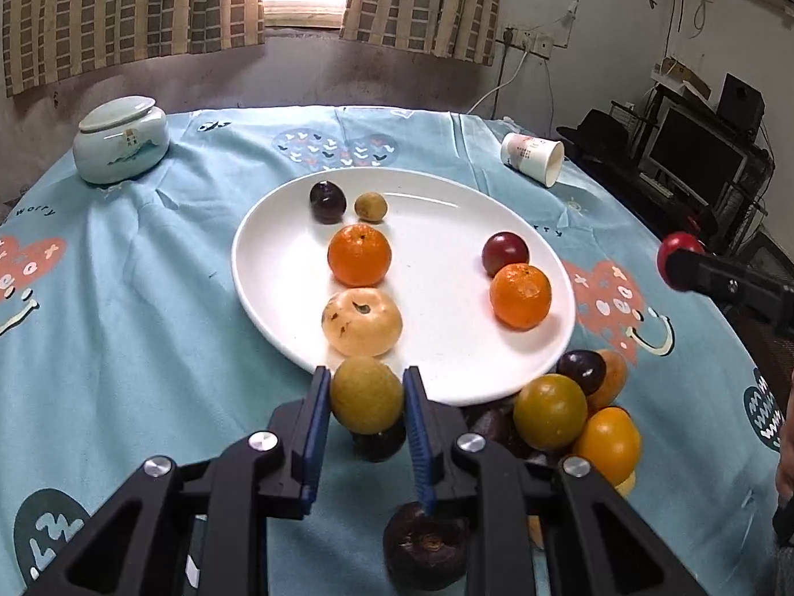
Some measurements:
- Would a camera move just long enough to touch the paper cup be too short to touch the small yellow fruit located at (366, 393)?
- no
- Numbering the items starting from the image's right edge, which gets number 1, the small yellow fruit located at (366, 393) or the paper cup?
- the paper cup
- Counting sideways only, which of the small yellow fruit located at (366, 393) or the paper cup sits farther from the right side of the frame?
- the small yellow fruit
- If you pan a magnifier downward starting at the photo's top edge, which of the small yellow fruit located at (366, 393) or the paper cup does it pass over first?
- the paper cup
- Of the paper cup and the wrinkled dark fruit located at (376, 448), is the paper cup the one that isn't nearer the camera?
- yes
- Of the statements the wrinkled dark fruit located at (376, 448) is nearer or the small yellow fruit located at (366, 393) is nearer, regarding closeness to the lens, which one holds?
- the small yellow fruit is nearer
